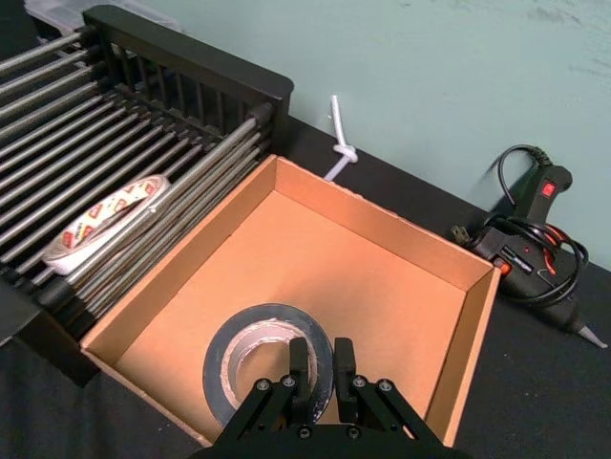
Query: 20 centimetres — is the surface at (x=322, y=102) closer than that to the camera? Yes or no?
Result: no
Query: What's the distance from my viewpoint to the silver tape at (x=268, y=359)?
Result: 25.2 centimetres
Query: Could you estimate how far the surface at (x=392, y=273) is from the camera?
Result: 30.7 centimetres
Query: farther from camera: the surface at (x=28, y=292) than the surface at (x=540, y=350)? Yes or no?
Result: no
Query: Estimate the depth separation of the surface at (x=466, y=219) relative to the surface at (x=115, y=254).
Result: 14.3 centimetres
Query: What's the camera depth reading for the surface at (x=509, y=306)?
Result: 30.1 centimetres
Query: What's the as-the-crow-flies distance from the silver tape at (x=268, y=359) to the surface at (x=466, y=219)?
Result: 22.6 centimetres
